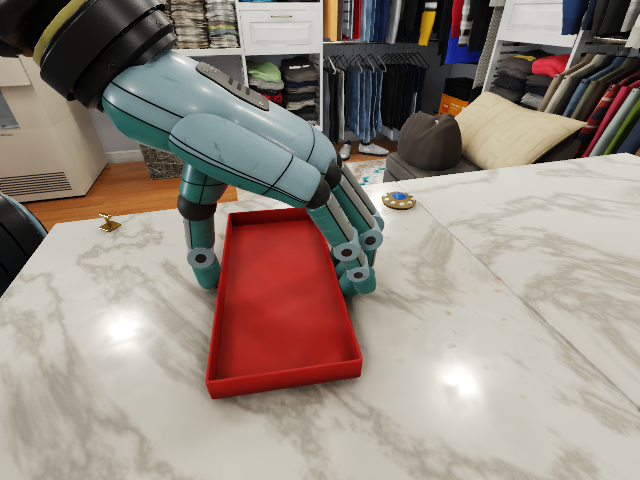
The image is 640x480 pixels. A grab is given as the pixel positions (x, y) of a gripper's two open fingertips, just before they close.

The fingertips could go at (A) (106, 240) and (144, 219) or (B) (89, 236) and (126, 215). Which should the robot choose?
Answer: B

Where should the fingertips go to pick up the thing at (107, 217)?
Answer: [[93, 229], [125, 220]]

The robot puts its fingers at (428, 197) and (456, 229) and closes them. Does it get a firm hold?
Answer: No

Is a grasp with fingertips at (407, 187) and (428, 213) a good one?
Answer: No

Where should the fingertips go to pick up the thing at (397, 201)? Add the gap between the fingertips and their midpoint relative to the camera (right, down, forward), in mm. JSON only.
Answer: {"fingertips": [[387, 189], [406, 215]], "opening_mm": 67, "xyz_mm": [92, -47, 391]}

